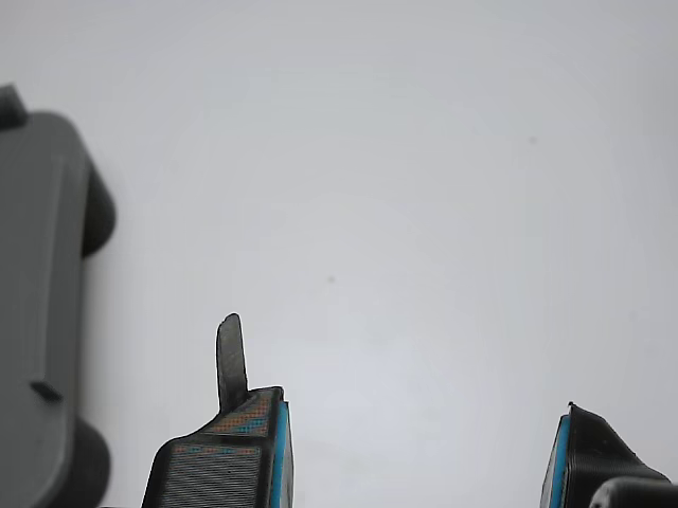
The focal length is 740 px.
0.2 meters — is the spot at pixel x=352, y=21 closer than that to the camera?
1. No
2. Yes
1
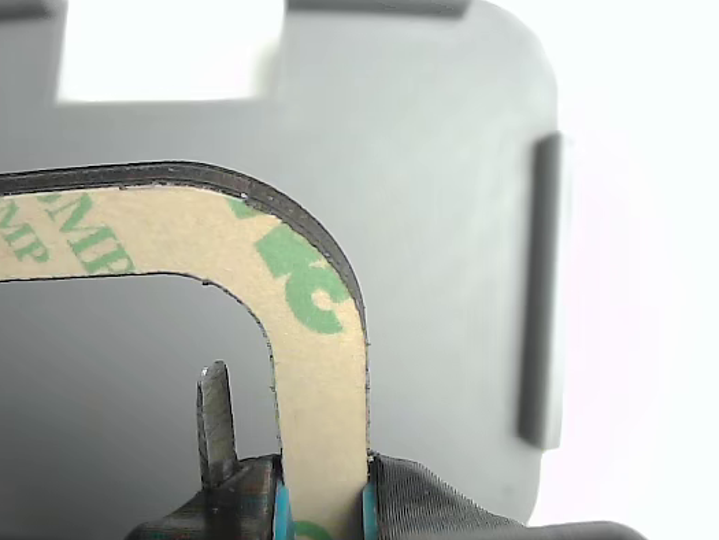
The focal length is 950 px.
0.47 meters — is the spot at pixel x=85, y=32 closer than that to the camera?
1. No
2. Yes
2
